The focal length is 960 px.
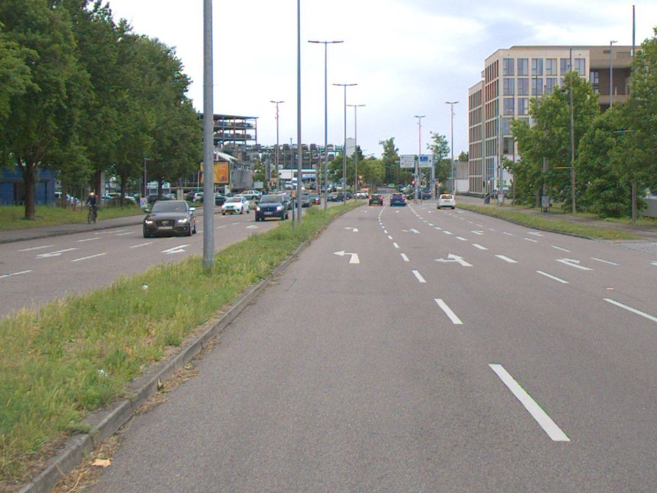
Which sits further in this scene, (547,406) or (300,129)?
(300,129)

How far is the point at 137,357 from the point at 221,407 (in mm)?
1415

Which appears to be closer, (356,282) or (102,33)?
(356,282)

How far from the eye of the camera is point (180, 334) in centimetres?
969

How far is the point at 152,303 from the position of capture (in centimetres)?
1179

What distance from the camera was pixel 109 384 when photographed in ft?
22.8

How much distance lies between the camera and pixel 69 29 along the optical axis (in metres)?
49.3

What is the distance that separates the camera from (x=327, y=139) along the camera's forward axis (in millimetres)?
70767

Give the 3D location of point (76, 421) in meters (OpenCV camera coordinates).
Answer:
(-1.53, 1.01, 5.99)

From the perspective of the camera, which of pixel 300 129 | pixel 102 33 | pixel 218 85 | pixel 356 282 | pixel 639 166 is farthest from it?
pixel 102 33

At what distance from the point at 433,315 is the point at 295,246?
13.6 meters

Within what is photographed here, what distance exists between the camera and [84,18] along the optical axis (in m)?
56.6

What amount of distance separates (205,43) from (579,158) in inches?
1860

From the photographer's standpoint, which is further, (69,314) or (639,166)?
(639,166)

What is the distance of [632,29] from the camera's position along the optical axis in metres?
51.5

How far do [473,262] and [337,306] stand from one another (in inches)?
421

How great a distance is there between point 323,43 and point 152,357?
2505 inches

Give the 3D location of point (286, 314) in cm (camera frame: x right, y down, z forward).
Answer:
(-55, 86, 1298)

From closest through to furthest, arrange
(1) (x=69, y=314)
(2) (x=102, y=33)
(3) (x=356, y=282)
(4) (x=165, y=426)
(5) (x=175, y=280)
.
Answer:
(4) (x=165, y=426) < (1) (x=69, y=314) < (5) (x=175, y=280) < (3) (x=356, y=282) < (2) (x=102, y=33)

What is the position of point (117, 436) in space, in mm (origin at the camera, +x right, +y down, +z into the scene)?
(-1349, 1158, 6331)

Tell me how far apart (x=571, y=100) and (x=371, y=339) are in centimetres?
6059

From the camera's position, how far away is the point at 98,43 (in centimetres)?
5850

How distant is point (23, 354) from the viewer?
813 centimetres
